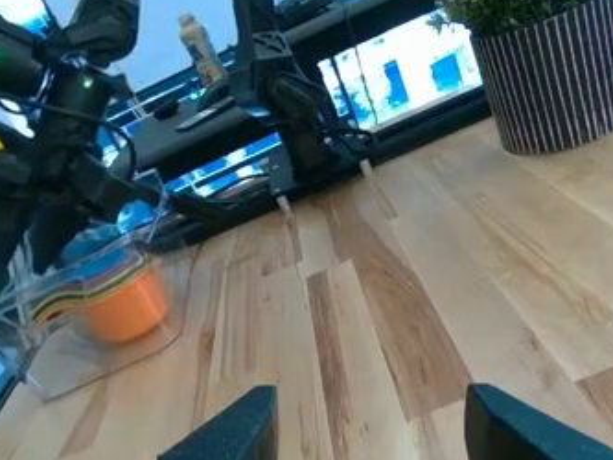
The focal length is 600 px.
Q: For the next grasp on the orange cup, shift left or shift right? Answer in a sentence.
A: The side of the gripper that the orange cup is on is the left.
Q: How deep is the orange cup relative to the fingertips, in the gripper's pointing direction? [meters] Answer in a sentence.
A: Only counting the approach direction, the orange cup is forward of the fingertip plane by 0.388 m.
